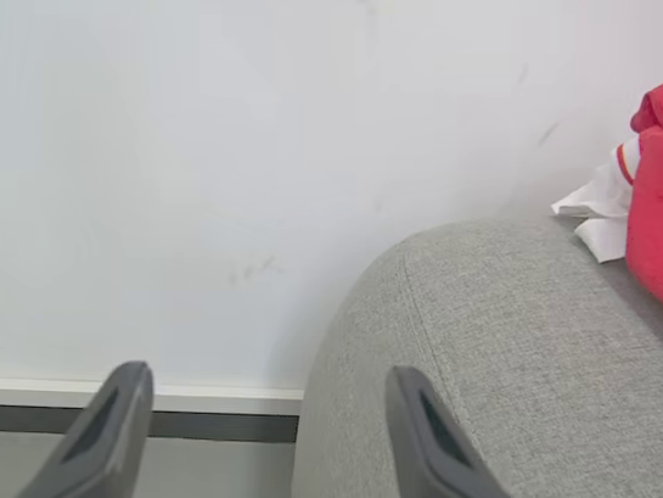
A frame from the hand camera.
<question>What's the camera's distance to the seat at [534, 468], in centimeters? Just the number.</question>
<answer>19.8</answer>
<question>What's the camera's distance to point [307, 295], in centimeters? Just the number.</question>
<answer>53.9</answer>
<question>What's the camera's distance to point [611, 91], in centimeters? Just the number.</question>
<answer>48.1</answer>
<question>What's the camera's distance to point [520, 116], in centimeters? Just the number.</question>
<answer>48.2</answer>
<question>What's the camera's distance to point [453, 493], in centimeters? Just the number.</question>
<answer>7.5</answer>
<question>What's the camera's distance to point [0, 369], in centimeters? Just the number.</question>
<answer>54.3</answer>
